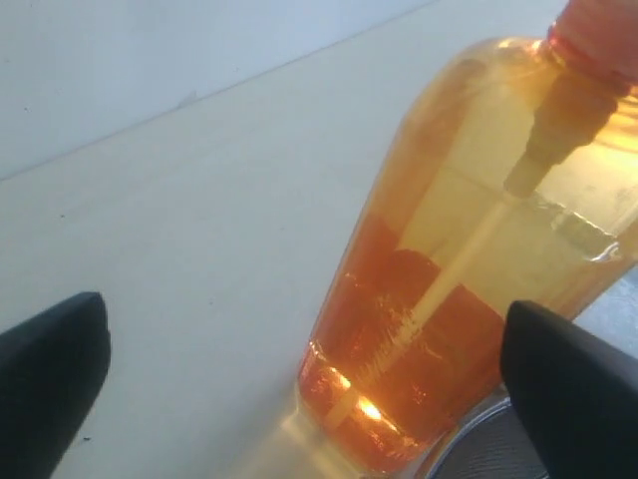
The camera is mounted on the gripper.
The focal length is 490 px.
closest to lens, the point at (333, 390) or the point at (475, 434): the point at (475, 434)
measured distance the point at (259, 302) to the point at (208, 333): 3.8 cm
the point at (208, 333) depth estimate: 29.9 cm
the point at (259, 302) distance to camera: 31.9 cm
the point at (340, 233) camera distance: 37.1 cm
